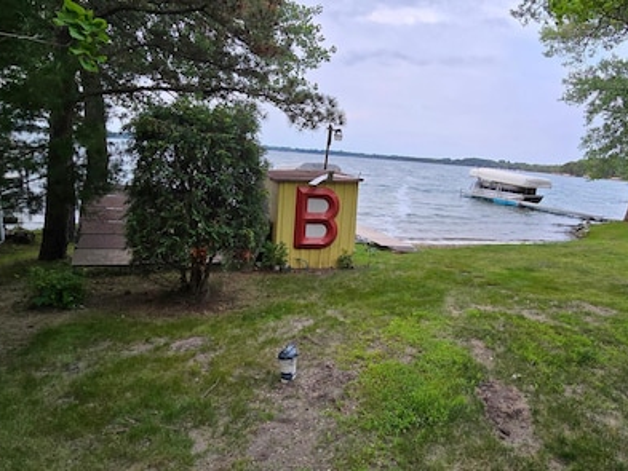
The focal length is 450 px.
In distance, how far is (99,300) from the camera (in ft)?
17.1

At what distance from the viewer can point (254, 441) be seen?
2571mm

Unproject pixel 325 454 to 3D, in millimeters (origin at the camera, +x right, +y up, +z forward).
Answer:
(74, -1183, 2432)

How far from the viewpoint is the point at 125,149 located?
484 centimetres

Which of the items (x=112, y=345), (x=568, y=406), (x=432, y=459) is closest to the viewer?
(x=432, y=459)

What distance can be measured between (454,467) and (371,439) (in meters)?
0.49

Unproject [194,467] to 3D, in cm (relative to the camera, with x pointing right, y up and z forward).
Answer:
(-58, -116, 237)

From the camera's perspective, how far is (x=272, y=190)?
21.9 ft

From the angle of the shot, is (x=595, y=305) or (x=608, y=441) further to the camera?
(x=595, y=305)

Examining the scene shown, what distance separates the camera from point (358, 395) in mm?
2969

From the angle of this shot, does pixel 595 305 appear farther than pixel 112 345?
Yes

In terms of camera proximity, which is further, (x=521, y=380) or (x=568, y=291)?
(x=568, y=291)

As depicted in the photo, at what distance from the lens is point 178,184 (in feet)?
15.2

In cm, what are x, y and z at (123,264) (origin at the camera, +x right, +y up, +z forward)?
(-228, -36, 597)

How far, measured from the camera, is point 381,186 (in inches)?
1627

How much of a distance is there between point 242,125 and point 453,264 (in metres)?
4.40

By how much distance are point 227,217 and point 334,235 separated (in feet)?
7.72

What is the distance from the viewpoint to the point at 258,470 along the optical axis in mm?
2334

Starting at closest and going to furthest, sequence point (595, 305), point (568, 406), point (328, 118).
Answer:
1. point (568, 406)
2. point (595, 305)
3. point (328, 118)

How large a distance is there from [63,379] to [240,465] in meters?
1.63

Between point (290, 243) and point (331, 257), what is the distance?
70 centimetres

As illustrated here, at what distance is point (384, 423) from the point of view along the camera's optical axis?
2643mm

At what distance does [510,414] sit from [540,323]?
6.18ft
